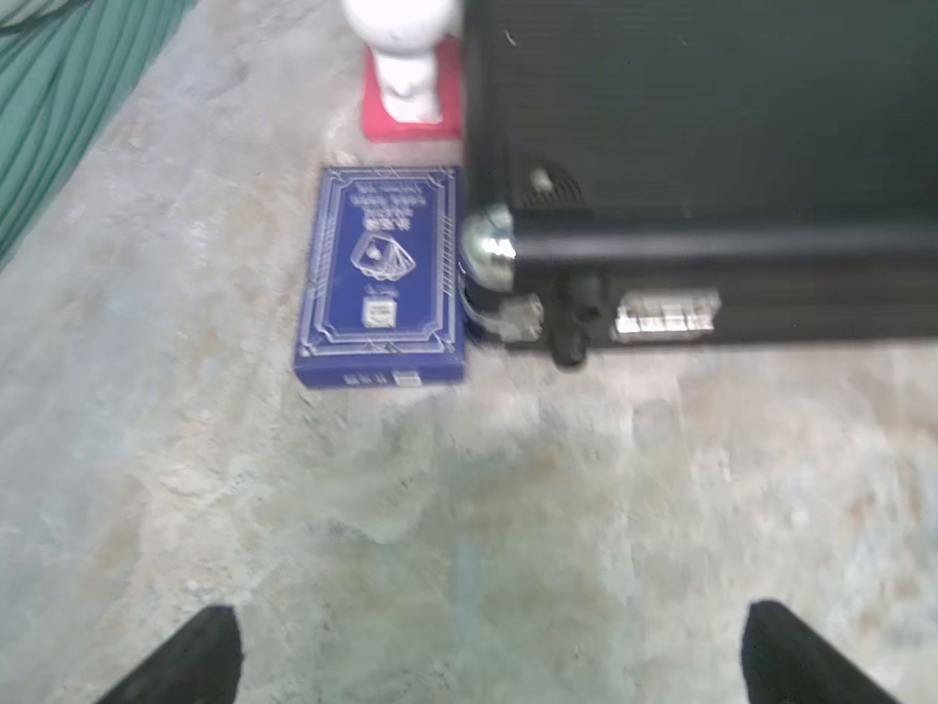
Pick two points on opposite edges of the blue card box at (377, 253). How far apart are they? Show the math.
Actual span ≈ 9.0 cm
Edge pixels: (376, 167), (379, 385)
Apparent span = √((379 - 376)² + (385 - 167)²) = 218 px
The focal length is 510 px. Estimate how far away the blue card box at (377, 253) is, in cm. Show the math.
Depth = focal length × actual span / apparent span = 510 × 9.0 / 218 = 21.1 cm
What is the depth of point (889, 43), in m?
0.188
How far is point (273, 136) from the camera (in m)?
0.266
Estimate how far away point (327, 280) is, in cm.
19.9
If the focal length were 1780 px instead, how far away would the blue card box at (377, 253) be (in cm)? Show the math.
Depth = focal length × actual span / apparent span = 1780 × 9.0 / 218 = 73.5 cm
